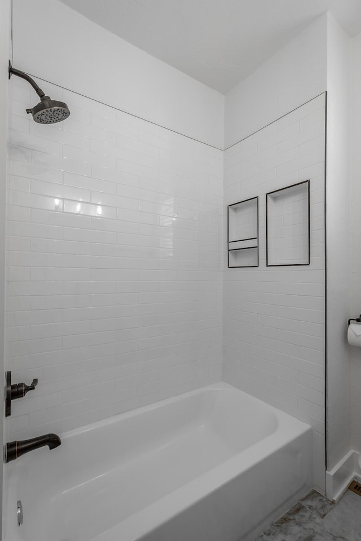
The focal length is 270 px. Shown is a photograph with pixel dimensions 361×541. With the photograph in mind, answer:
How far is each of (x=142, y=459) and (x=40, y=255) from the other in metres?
1.44

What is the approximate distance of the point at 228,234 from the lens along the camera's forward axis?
2.32 metres

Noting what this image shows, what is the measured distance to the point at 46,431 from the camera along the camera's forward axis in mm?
1545

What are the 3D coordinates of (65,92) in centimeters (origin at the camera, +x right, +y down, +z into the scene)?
(-68, -105, 160)

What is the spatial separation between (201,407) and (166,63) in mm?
2616

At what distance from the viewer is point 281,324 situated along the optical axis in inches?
73.8

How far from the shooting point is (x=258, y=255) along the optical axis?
2045 mm

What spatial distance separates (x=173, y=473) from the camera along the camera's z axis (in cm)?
168

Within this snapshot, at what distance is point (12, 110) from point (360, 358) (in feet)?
8.22

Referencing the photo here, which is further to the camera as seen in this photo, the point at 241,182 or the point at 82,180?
the point at 241,182

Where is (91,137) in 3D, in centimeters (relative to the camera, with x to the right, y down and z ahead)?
(-56, -83, 170)

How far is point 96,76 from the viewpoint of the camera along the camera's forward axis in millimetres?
1704

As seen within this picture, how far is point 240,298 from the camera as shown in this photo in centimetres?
219

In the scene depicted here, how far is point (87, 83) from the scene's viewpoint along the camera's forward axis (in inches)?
65.9

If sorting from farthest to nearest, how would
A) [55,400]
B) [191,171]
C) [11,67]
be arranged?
[191,171] > [55,400] > [11,67]

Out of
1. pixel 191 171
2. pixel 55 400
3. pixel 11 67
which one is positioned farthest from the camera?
pixel 191 171

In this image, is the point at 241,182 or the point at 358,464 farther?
the point at 241,182

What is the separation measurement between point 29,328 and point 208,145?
1.89m

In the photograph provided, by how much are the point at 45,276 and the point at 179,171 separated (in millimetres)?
1222

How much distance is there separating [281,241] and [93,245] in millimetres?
1285

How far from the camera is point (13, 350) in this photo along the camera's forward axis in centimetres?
145

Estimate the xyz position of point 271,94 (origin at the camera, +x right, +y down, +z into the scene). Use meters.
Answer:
(0.65, -1.26, 1.96)

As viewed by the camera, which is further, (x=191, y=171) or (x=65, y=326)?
(x=191, y=171)
